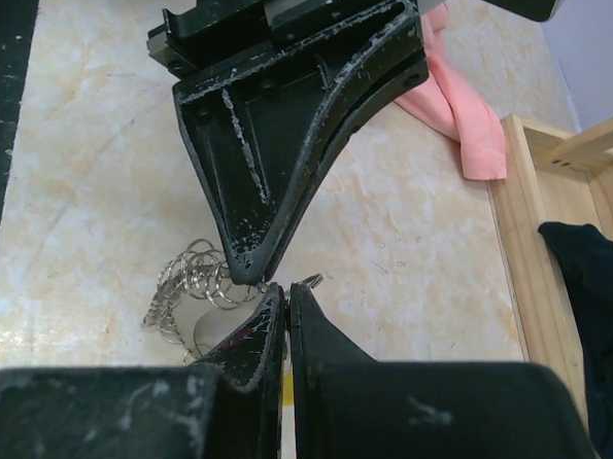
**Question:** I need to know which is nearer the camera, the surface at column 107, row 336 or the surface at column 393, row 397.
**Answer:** The surface at column 393, row 397

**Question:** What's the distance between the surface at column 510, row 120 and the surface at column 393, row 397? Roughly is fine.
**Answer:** About 50cm

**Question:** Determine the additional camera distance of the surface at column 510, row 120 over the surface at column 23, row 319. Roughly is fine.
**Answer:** About 23cm

